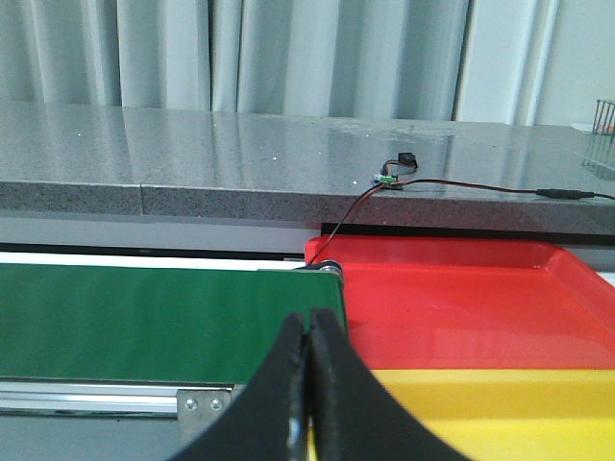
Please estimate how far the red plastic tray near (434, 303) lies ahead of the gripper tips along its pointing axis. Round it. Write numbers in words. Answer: thirty-six centimetres
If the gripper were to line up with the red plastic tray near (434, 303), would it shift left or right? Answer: right
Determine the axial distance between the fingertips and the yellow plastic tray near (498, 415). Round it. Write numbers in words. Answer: nineteen centimetres
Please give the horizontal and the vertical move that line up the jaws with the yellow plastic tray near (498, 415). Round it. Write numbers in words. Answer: right: fourteen centimetres, down: nineteen centimetres
